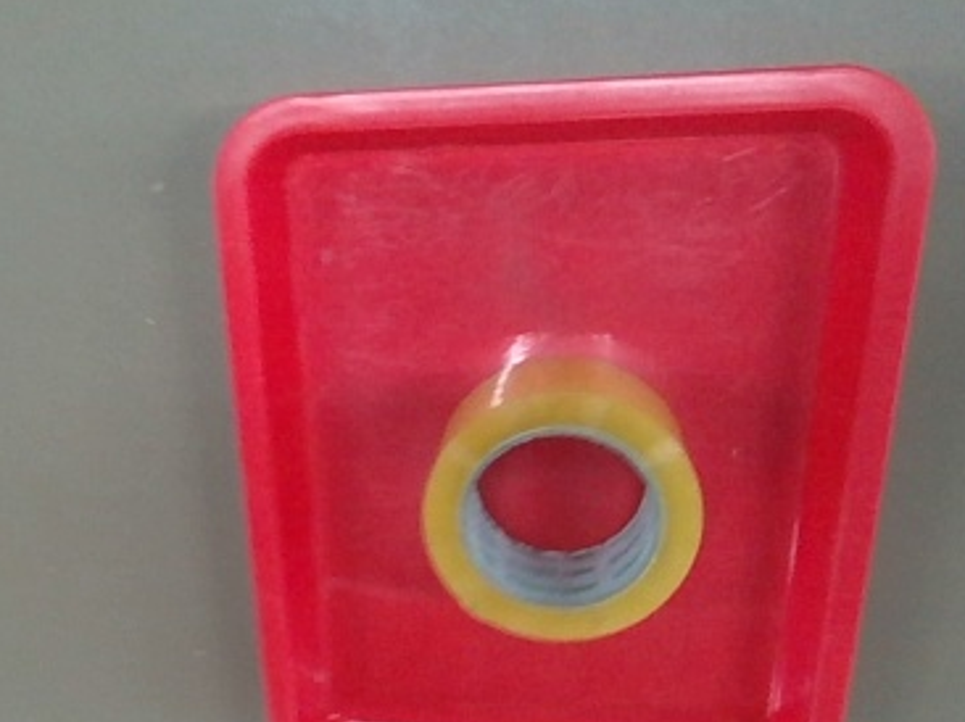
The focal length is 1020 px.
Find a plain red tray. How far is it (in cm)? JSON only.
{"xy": [280, 520], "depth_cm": 46.8}
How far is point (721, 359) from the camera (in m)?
0.42
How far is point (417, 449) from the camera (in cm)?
46.7
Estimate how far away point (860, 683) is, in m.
0.47
